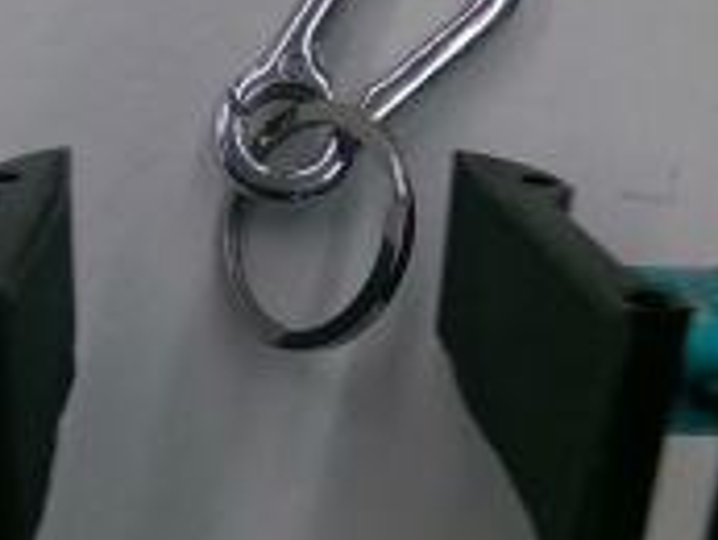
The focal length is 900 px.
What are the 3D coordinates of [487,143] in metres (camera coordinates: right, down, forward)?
(0.016, -0.017, 0.125)

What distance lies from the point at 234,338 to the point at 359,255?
0.065 ft

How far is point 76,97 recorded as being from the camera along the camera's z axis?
0.12 metres

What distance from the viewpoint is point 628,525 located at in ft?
0.26

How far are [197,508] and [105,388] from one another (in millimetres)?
19

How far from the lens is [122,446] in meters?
0.12

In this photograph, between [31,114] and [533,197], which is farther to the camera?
[31,114]

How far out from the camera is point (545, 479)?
8.4 centimetres

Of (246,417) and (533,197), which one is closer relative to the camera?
(533,197)

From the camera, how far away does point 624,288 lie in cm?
7.6

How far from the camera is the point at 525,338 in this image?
0.09m

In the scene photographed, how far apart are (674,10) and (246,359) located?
2.90 inches

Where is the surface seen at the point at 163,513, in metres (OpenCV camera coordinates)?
(-0.026, 0.032, 0.118)

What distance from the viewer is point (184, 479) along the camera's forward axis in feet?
0.39

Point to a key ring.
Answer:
(350, 105)

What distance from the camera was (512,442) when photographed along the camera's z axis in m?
0.09

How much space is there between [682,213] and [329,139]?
4.6 centimetres
